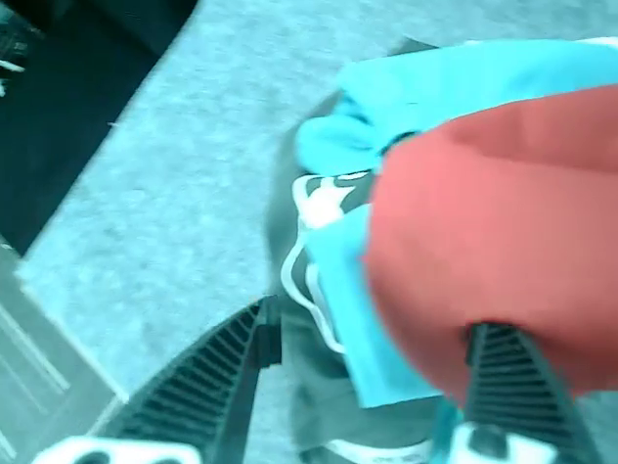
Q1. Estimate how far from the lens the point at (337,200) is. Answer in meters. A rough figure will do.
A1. 0.22 meters

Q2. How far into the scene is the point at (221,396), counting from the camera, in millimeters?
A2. 92 millimeters

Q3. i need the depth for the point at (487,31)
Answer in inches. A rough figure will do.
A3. 11 inches

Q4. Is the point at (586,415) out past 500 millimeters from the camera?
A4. no

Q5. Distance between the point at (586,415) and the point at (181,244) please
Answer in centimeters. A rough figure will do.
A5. 28 centimeters

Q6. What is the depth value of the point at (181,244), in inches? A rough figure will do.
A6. 13 inches

